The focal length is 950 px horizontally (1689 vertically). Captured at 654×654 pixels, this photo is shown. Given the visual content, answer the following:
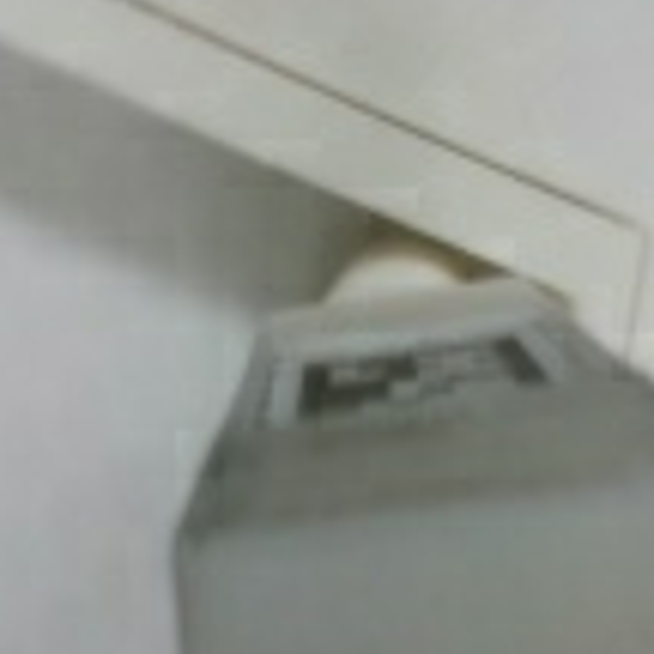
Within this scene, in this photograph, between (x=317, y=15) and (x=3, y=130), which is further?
(x=3, y=130)

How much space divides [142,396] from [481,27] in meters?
0.064

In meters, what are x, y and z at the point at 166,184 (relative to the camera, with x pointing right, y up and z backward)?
(-0.025, 0.012, -0.150)

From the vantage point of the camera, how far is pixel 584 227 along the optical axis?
0.121m

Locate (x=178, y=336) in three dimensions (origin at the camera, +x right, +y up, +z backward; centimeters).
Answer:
(-2.3, -0.1, -15.1)

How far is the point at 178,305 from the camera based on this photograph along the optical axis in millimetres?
151

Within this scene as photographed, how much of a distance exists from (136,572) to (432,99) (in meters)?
0.067

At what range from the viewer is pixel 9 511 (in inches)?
6.11

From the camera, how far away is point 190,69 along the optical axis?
0.123 m

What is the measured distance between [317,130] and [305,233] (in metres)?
0.027

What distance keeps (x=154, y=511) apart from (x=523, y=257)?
6.5 centimetres

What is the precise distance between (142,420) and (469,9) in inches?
2.55

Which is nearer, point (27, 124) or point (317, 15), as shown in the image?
point (317, 15)

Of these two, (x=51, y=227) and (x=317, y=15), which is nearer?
(x=317, y=15)

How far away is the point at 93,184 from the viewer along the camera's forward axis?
0.151 meters

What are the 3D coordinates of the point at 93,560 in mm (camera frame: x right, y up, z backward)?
(-37, -21, -155)

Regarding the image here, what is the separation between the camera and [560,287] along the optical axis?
0.121 meters

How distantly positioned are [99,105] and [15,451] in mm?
34

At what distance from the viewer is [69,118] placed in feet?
0.494

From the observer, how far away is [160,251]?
15.1cm

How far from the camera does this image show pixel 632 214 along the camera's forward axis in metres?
0.121
